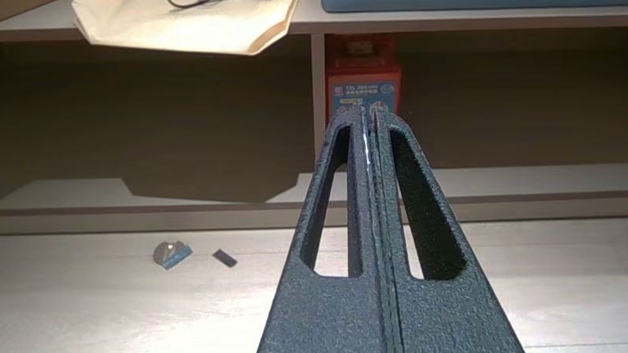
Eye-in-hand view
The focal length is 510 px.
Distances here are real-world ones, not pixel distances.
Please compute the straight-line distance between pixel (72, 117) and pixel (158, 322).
About 0.531 metres apart.
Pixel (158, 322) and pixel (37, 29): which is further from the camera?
That's pixel (158, 322).
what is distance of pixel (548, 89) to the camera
Pixel (548, 89) sits about 1.136 metres away.
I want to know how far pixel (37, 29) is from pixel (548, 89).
It's about 1.016 metres.
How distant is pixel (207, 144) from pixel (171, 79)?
Roughly 0.263 metres.
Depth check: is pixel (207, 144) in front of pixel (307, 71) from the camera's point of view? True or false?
true
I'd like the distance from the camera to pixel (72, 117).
About 1.110 metres.
